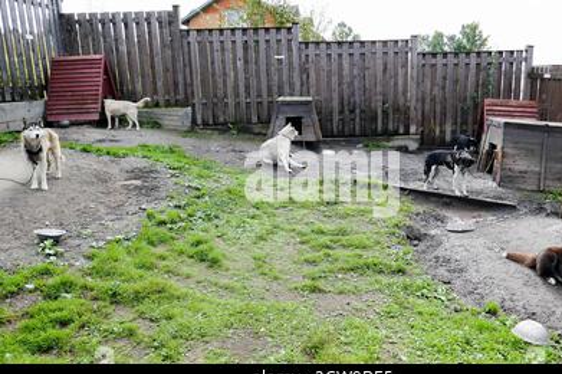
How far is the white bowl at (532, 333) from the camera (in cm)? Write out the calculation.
Edge pixels: (512, 328), (549, 341)
Real size: about 25.4 cm
Size in pixels = sqrt((549 - 512)^2 + (341 - 328)^2) = 39 px
Focal length: about 470 px
Distance from the camera = focal length * real size / size in pixels = 470 * 25.4 / 39 = 306.1 cm
